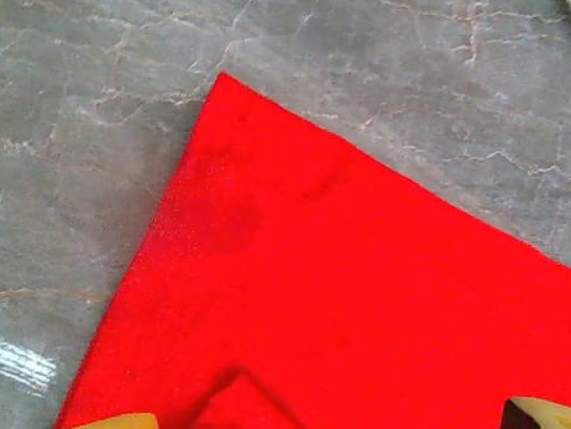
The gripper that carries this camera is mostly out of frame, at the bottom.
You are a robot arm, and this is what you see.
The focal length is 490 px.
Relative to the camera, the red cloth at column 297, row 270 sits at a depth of seven inches.
